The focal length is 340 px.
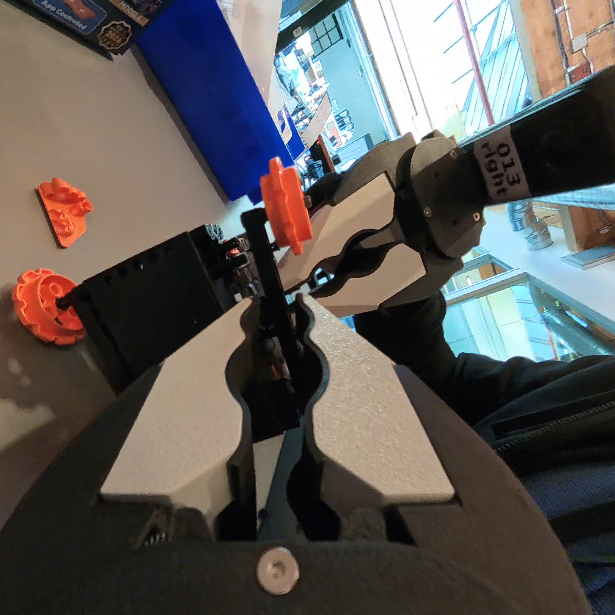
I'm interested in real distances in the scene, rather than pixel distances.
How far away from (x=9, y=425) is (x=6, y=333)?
43 mm

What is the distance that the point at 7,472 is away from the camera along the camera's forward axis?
12.4 centimetres

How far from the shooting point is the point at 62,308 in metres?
0.153

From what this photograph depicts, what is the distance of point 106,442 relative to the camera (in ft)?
0.219

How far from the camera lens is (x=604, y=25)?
326.0 cm

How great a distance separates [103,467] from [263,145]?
0.440 metres

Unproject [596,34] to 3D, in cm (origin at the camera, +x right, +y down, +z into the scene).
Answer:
(241.7, -229.6, 336.3)

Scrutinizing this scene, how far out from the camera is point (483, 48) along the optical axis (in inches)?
186.35

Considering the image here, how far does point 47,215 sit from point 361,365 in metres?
0.208

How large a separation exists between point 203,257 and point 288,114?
0.523 metres

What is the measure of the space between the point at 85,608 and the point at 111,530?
0.013m

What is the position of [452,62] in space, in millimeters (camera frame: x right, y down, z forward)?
(1907, -3286, 5153)

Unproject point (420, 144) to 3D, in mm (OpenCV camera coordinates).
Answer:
(62, -91, 209)

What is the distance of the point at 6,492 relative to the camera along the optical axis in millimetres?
121

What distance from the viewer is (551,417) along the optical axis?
0.318 metres

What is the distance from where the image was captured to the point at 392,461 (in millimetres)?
68

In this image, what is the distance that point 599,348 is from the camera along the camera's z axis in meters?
3.468

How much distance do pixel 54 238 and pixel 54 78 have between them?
14.1 cm
